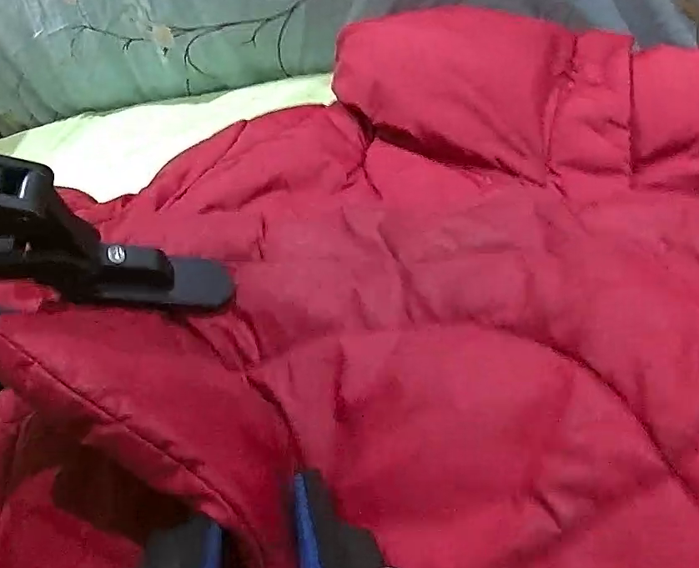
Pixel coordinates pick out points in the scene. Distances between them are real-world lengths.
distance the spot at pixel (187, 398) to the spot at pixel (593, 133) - 20.1 cm.
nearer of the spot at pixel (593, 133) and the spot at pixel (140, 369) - The spot at pixel (140, 369).
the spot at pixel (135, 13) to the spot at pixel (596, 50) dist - 35.0 cm.
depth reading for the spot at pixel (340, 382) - 13.8 cm.
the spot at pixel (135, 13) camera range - 36.7 cm.
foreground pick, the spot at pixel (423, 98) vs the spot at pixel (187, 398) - The spot at pixel (187, 398).
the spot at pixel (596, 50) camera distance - 23.1 cm.
